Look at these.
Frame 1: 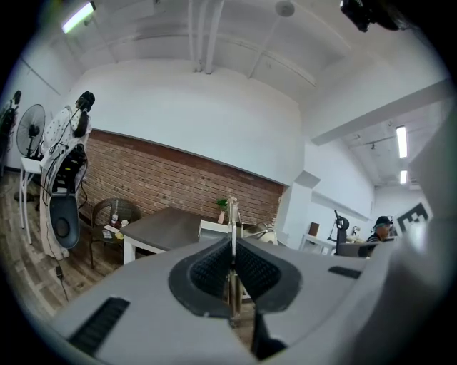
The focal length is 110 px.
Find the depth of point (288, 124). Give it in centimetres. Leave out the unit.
146.9

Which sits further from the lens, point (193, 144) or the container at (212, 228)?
point (193, 144)

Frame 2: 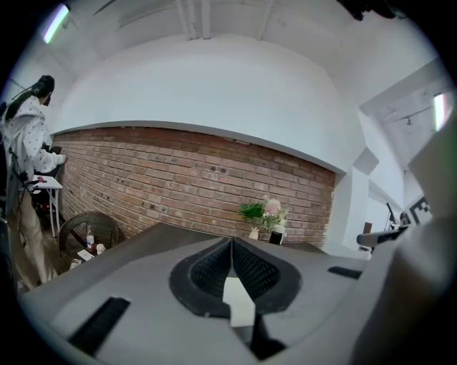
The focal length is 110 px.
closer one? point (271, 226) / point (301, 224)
point (271, 226)

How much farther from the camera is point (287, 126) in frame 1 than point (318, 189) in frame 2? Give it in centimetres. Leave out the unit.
67.2

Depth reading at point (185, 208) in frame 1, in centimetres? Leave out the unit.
120.3

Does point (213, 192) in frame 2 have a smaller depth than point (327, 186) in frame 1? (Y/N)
Y

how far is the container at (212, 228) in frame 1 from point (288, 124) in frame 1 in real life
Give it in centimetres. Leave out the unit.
180.6

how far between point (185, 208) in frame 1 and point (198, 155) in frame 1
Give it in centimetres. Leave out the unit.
63.4

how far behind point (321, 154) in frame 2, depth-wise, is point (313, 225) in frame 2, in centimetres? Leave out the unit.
10.8

